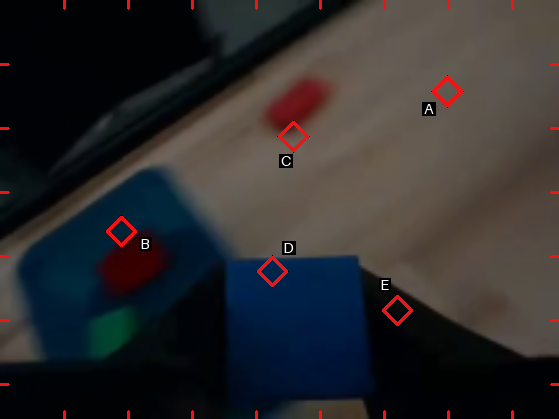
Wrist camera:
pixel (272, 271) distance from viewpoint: 8 cm
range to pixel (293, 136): 35 cm
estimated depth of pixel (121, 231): 29 cm
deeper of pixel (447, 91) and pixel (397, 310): Pixel (447, 91)
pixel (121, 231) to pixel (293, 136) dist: 17 cm
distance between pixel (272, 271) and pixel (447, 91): 32 cm
